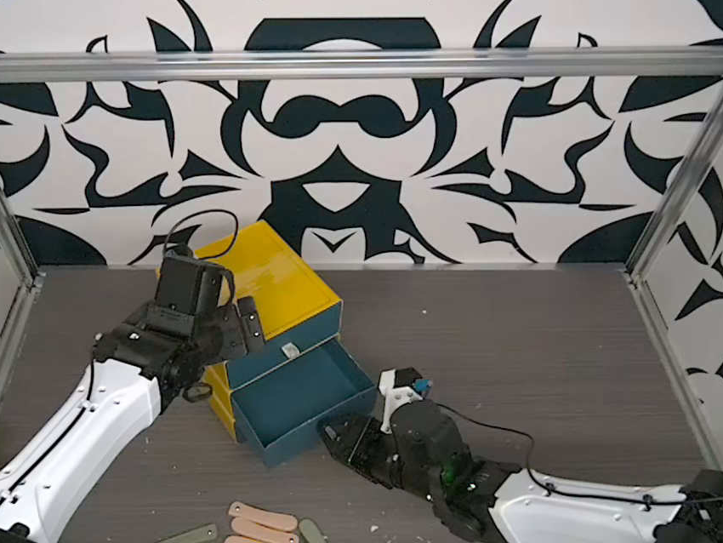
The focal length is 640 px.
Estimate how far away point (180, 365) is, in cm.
59.6
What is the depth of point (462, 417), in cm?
82.5
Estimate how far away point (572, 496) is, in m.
0.58
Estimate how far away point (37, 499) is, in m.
0.46
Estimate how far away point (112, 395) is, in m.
0.54
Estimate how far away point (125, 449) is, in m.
0.56
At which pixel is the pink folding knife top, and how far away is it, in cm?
(259, 513), 91.3 cm
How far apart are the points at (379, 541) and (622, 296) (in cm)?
69.7
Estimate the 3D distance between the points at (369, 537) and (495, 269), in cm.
60.6
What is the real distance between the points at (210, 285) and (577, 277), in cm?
85.2
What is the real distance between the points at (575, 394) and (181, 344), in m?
0.74
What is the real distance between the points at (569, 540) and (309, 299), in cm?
46.0
